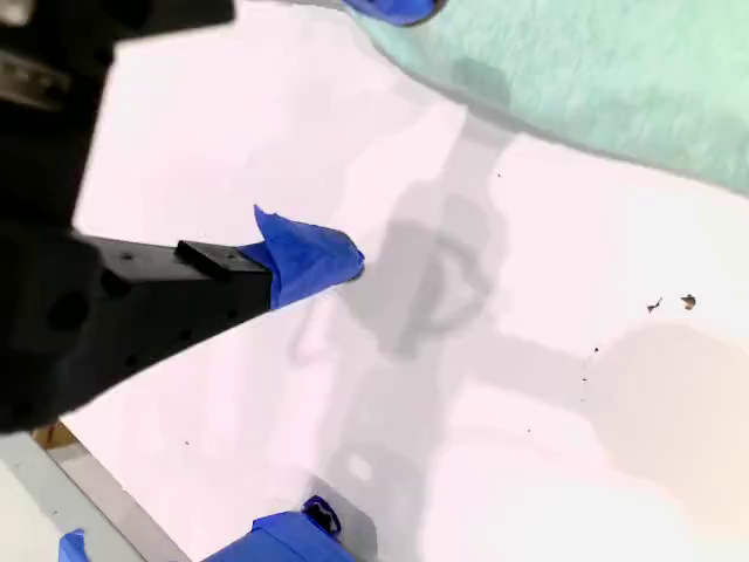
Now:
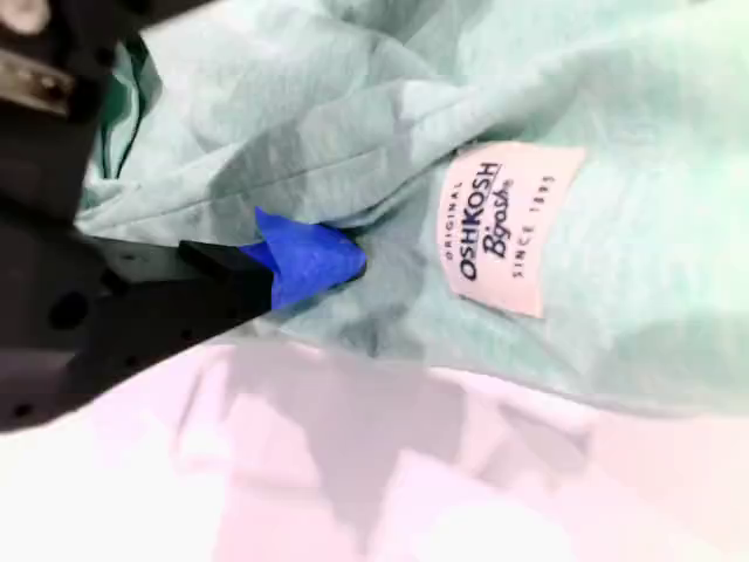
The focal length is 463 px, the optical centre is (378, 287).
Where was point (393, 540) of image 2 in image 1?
[596, 233]
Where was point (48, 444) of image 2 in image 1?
[214, 173]
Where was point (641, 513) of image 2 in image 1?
out of view
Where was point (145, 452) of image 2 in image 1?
[323, 175]
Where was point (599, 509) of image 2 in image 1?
out of view
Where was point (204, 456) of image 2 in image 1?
[389, 176]
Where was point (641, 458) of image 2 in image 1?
out of view
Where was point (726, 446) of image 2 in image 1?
out of view
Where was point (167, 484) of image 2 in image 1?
[346, 202]
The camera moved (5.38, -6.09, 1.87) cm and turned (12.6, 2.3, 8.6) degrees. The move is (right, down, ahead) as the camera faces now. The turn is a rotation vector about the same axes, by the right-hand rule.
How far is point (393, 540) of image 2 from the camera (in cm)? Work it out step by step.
In image 1: (596, 233)
Lens distortion: small
Corrected for the turn = (596, 233) rotated by (-12.6, -2.3, -8.6) degrees = (569, 305)
Parallax in y = 305 - 540 = -235 px
Pixels from centre = 305 - 287 = 18 px
Depth = (focal length * move down - pixels from centre * move ahead) / parallax = (463 * (-6.09) - 18 * 1.87) / (-235) = (-2819.67 - 33.66) / (-235) = -2853.33 / (-235) = 12.1 cm
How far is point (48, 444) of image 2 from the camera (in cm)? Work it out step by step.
In image 1: (214, 173)
Lens distortion: small
Corrected for the turn = (214, 173) rotated by (-12.6, -2.3, -8.6) degrees = (189, 302)
Parallax in y = 302 - 444 = -142 px
Pixels from centre = 302 - 287 = 15 px
Depth = (focal length * move down - pixels from centre * move ahead) / parallax = (463 * (-6.09) - 15 * 1.87) / (-142) = (-2819.67 - 28.05) / (-142) = -2847.72 / (-142) = 20.1 cm
